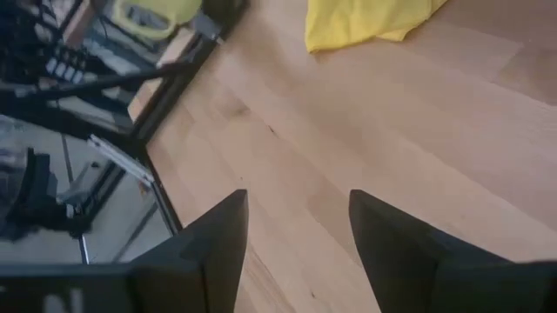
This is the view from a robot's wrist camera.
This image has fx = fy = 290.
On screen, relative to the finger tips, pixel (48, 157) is higher.
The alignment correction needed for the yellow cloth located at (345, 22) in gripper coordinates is 8.3 centimeters right and 9.5 centimeters up.
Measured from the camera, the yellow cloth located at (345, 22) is 40.7 centimeters away.
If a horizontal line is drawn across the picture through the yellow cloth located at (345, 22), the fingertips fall below it.
